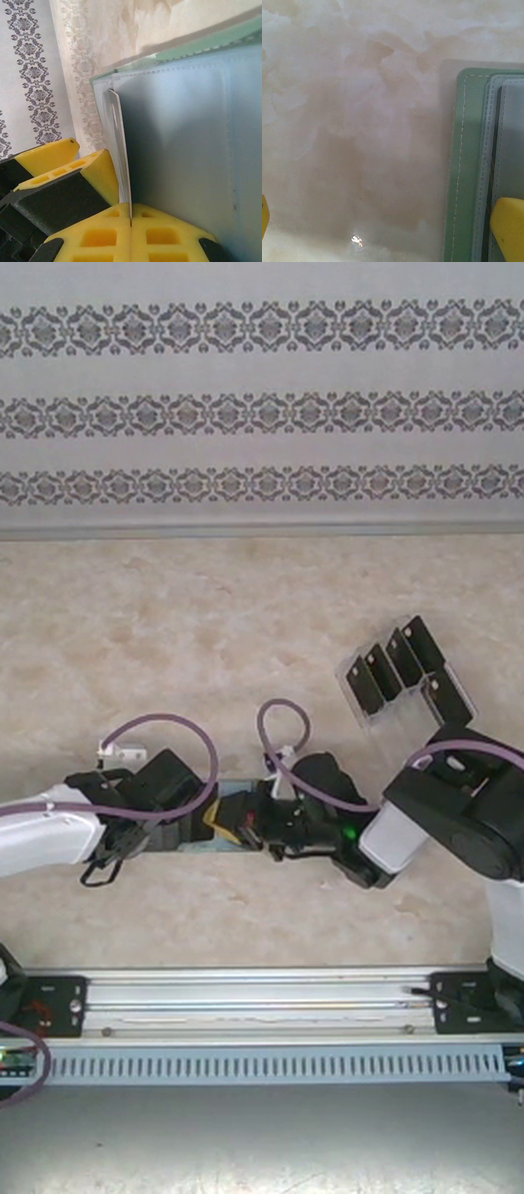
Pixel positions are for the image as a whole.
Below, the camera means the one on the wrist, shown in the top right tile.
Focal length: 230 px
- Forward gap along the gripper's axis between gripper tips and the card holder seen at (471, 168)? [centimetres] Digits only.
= 1.1
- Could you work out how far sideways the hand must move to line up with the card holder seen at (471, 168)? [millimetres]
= right by 39
